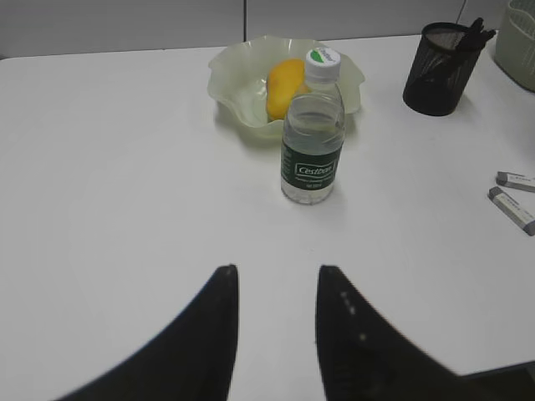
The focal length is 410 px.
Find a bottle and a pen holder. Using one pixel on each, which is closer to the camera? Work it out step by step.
Bottle: at (313, 138), depth ≈ 39.8 cm
Pen holder: at (440, 70), depth ≈ 53.9 cm
Comparison: 39.8 < 53.9
Closer to the camera: bottle
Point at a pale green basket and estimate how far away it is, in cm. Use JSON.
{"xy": [515, 42], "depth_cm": 63.8}
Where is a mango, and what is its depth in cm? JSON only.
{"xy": [287, 75], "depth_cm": 54.7}
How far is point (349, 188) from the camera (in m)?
0.487
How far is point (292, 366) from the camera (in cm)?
34.4
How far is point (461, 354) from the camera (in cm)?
35.7
